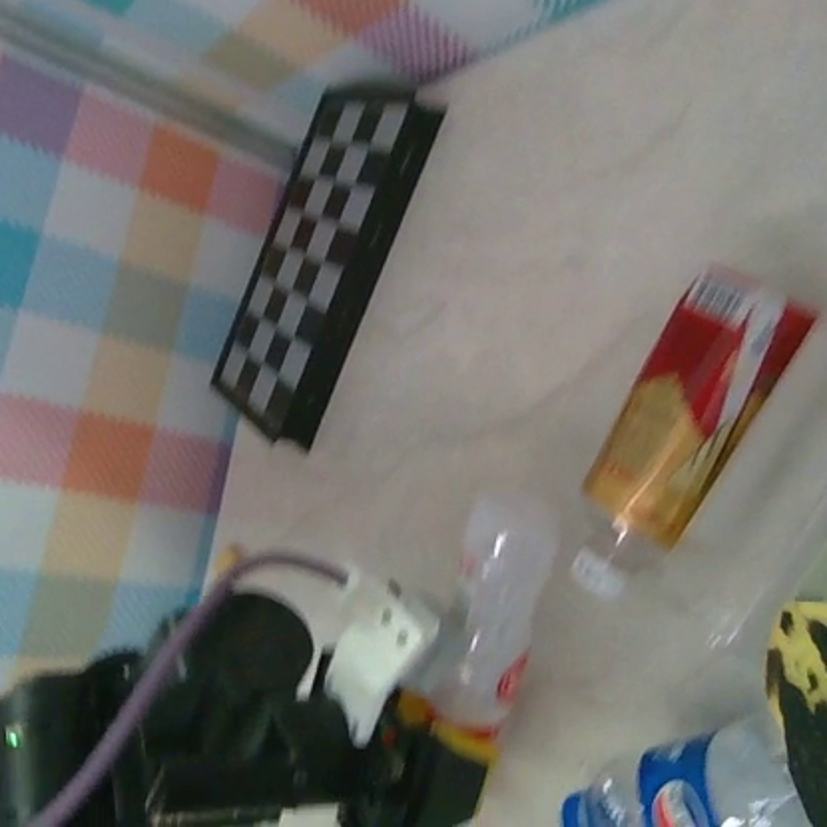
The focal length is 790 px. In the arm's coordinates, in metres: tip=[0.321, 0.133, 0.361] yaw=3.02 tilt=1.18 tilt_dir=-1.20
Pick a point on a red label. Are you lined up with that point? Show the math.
Red label: pixel (698, 407)
Where the gripper would land if lowered straight down: right of the picture
Offset right in the picture ≈ -0.088 m
Offset up in the picture ≈ 0.143 m
Picture right, in the arm's axes = (cos(yaw), sin(yaw)) = (cos(3.02), sin(3.02)) = (-0.993, 0.121)
Picture up, in the arm's axes = (-sin(yaw), cos(yaw)) = (-0.121, -0.993)
Move = offset right * picture right + offset up * picture up = -0.088 * (-0.993, 0.121) + 0.143 * (-0.121, -0.993) = (0.070, -0.153) m
Goal = tip + move = (0.321, 0.133) + (0.070, -0.153) = (0.391, -0.020) m
Length of the move = sqrt(0.070^2 + (-0.153)^2) = 0.168 m
Lined up (within 0.02 m)? 0.168 >= 0.02, so no
